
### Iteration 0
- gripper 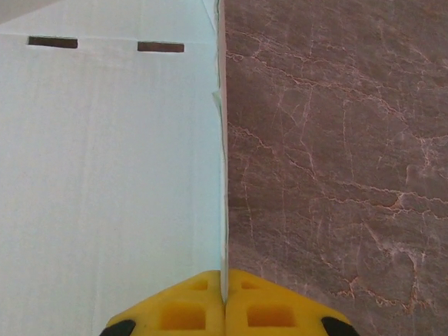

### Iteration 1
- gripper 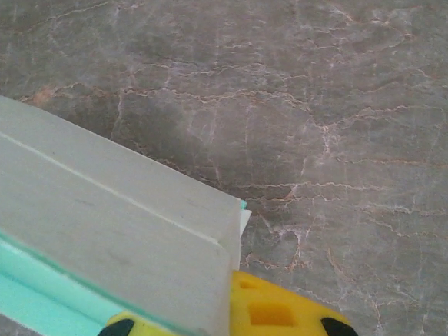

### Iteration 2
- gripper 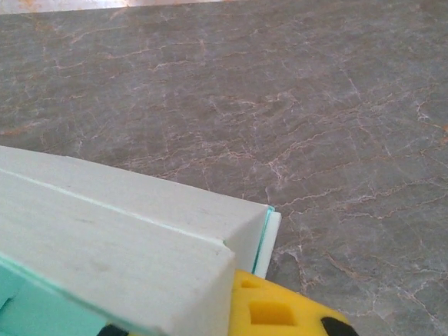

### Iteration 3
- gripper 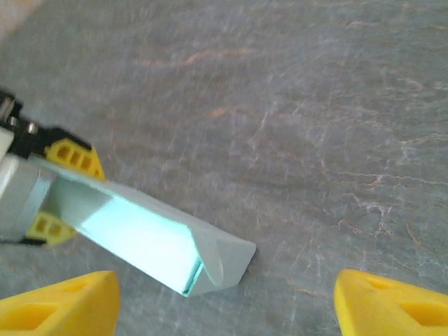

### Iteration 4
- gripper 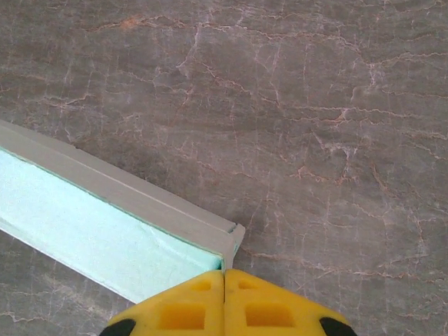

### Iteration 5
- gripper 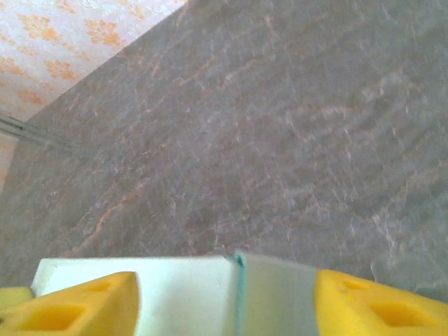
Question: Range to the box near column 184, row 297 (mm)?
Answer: 90 mm

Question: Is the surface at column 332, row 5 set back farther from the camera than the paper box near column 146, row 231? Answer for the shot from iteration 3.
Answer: yep

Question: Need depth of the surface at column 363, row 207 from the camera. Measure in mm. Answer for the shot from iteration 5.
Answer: 169 mm

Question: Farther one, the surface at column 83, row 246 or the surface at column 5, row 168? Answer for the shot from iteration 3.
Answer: the surface at column 83, row 246

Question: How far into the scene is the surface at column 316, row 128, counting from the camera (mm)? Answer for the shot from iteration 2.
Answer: 259 mm

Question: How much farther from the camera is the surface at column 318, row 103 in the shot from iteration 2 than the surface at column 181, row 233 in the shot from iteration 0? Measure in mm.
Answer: 158 mm

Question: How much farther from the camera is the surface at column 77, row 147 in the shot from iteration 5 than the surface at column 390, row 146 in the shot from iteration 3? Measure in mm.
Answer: 162 mm

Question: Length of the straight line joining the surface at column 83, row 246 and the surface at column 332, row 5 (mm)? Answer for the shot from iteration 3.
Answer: 439 mm

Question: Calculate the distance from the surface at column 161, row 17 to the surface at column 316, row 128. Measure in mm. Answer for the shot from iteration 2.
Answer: 277 mm

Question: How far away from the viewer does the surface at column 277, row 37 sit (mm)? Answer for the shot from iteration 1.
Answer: 204 mm

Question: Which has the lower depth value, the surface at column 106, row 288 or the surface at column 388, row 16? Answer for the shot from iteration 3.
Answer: the surface at column 106, row 288

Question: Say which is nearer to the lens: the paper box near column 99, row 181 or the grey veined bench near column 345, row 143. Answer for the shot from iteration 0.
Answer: the paper box

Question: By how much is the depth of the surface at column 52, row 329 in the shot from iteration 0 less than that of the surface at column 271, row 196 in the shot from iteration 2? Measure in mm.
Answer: 116 mm

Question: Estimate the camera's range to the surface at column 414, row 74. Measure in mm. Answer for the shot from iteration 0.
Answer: 205 mm

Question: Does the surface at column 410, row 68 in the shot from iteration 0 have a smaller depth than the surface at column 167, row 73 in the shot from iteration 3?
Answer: yep

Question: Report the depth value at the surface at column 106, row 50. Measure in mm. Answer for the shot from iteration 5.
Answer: 475 mm

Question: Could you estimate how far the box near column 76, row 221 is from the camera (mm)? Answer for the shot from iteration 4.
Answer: 126 mm

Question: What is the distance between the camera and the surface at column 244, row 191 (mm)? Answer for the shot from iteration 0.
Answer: 144 mm

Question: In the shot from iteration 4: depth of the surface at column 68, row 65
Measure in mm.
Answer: 259 mm

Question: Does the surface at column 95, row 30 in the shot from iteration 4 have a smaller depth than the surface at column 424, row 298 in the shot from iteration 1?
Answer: nope

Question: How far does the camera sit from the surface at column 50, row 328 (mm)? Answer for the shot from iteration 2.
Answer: 166 mm

